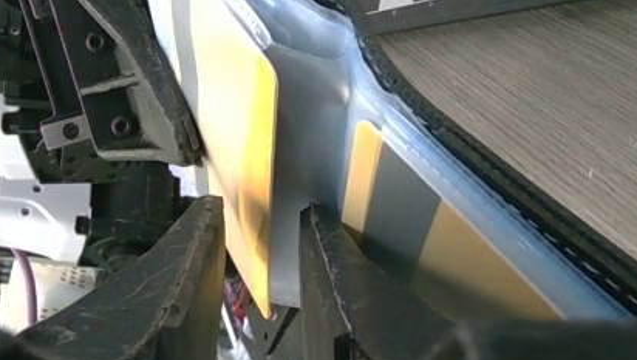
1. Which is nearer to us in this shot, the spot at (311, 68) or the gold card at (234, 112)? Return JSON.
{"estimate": "spot at (311, 68)"}
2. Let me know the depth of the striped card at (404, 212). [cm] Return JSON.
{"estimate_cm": 11.3}
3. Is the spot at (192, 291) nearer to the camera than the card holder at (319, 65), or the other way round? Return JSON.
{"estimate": "spot at (192, 291)"}
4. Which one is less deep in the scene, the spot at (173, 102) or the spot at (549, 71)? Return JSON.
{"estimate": "spot at (173, 102)"}
